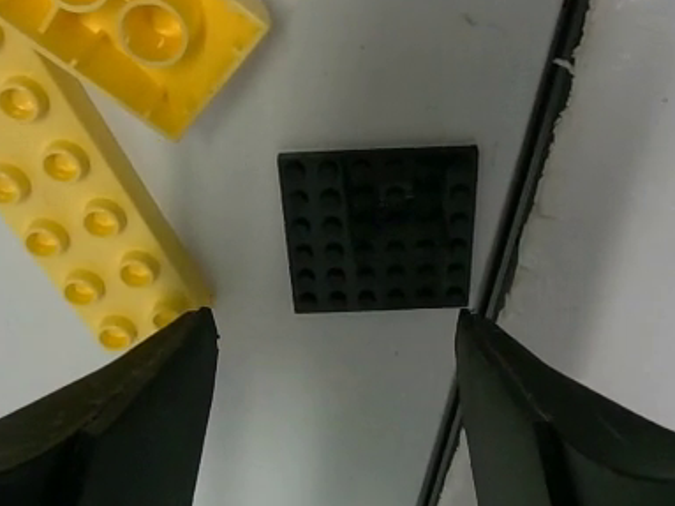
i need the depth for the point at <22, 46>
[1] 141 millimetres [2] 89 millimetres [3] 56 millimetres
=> 1
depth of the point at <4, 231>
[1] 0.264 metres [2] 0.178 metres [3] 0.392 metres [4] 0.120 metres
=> 2
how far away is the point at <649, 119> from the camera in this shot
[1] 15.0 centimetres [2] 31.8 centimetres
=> 1
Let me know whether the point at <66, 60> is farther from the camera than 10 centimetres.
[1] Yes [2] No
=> 1
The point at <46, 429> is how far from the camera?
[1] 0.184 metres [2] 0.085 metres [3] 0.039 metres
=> 2
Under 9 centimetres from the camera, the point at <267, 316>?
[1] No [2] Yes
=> 1
